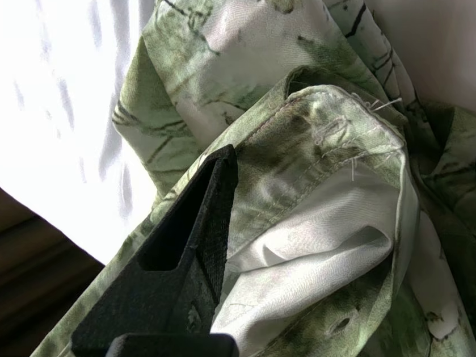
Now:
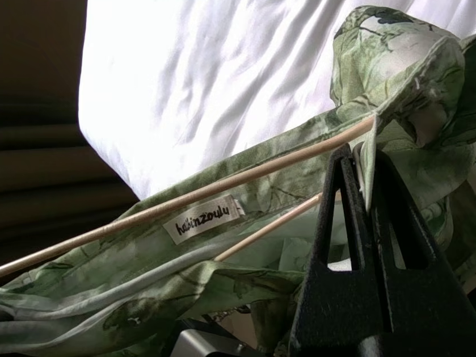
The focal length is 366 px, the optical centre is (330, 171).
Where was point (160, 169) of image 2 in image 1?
[77, 223]
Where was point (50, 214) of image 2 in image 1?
[49, 245]
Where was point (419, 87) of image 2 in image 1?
moved
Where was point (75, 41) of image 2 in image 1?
out of view
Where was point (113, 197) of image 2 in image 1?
hidden
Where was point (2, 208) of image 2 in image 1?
out of view
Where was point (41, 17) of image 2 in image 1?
out of view
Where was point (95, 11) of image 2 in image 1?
out of view
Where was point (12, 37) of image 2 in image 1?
out of view
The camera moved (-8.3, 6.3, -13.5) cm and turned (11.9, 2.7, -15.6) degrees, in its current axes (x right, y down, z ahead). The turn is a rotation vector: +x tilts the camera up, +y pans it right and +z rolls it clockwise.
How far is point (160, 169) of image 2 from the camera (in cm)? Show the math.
Match in image 1: (77, 223)
Lens distortion: small
Corrected for the turn = (77, 223) rotated by (-11.9, -2.7, 15.6) degrees = (26, 227)
Disparity in x = 26 - 160 = -134 px
Pixels from centre = 26 - 330 = -304 px
Depth = (focal length × move right - pixels from centre × move ahead) / disparity = (366 × (-8.3) - (-304) × (-13.5)) / (-134) = (-3037.8 - 4104) / (-134) = -7141.8 / (-134) = 53.3 cm
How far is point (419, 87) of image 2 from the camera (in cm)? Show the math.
Match in image 1: it moved, so can't triangulate
Estimated depth ≈ 13.0 cm
